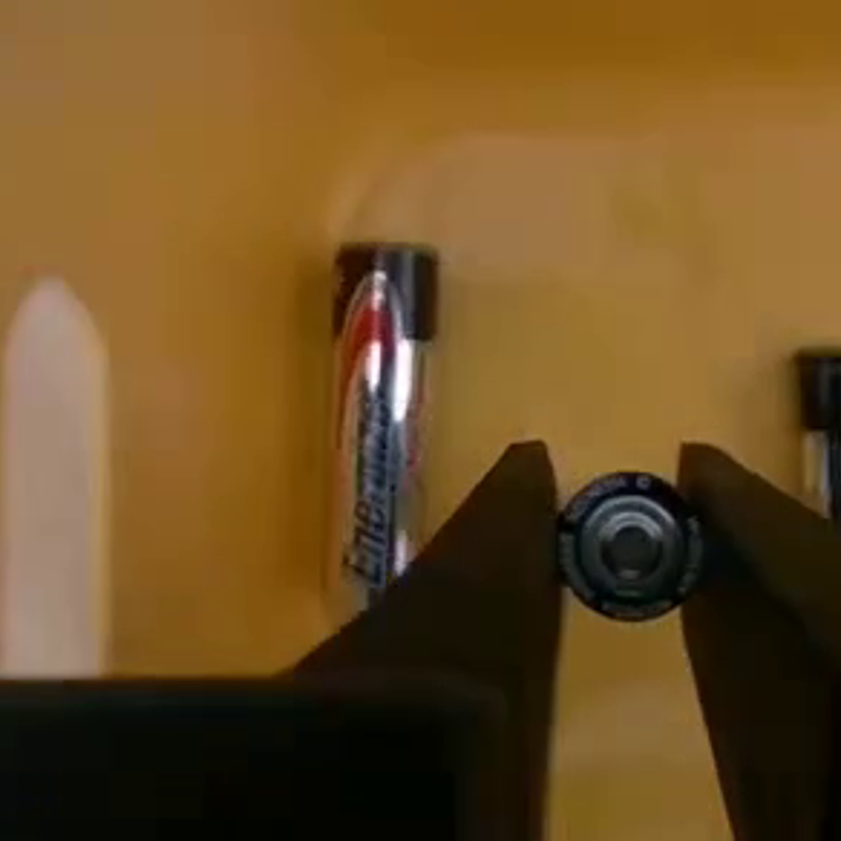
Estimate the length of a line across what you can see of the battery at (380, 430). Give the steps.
Real span ≈ 1.2 cm
Endpoints: (332, 429), (422, 431)
Span in pixels = √((422 - 332)² + (431 - 429)²) = 90 px
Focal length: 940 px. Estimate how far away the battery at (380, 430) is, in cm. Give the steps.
Distance = focal length · real span / span in pixels = 940 · 1.2 / 90 = 12.5 cm
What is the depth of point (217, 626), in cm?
13.1
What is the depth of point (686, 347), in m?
0.135
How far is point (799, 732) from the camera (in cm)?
6.4
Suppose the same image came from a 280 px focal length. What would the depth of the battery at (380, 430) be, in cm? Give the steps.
Distance = focal length · real span / span in pixels = 280 · 1.2 / 90 = 3.7 cm
